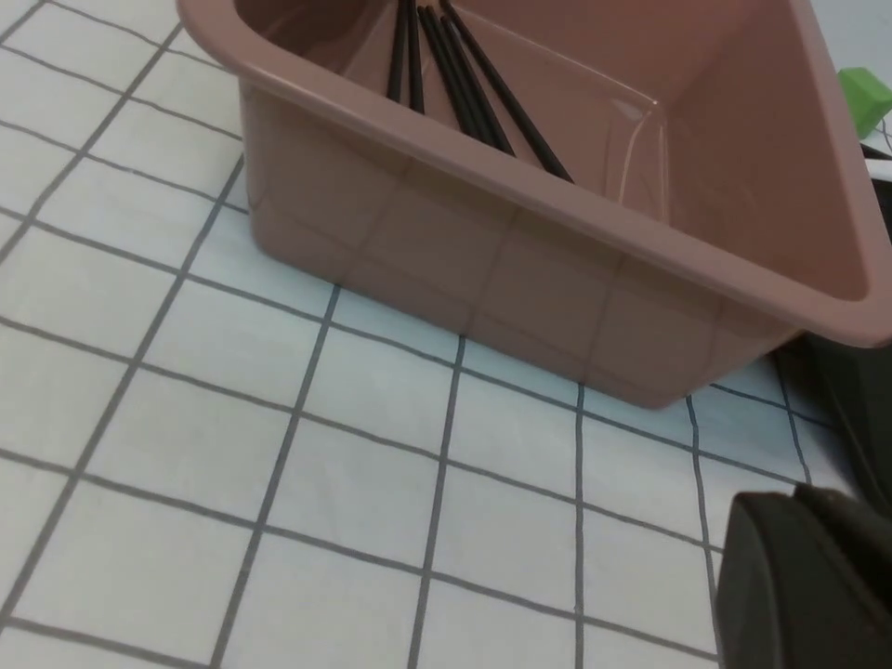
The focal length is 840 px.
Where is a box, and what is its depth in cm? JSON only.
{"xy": [518, 231], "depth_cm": 24.6}
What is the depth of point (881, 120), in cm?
61.5
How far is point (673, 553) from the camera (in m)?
0.273
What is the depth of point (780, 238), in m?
0.314
